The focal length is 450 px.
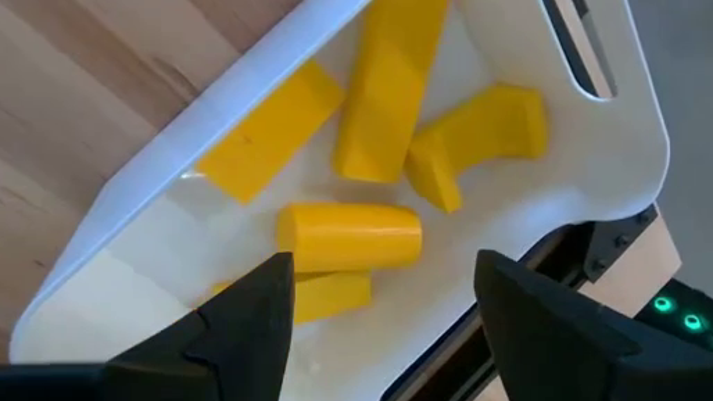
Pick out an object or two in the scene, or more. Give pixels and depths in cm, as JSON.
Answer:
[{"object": "glossy white plastic tray", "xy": [616, 107], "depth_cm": 17.4}]

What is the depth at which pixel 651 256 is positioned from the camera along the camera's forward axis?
13.93 inches

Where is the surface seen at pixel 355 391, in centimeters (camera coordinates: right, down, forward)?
(0.0, 8.4, 19.8)

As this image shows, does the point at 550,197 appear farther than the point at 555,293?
Yes

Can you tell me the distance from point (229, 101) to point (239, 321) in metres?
0.076

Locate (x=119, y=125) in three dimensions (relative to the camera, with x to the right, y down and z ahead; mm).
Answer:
(-92, -29, 171)

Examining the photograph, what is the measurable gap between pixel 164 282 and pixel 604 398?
7.24 inches

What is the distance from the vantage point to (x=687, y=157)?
5.920 feet

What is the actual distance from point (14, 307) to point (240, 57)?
137mm

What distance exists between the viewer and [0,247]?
0.169 metres

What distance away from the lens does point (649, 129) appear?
0.558ft

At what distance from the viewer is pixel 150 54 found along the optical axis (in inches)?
6.52

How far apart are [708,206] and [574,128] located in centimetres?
231.2

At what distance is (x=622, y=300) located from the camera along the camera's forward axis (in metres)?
0.359

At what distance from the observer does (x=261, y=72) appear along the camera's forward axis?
0.126 m

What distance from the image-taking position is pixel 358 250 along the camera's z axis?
197mm

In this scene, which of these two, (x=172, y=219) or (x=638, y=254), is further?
(x=638, y=254)

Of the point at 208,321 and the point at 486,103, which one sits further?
the point at 486,103
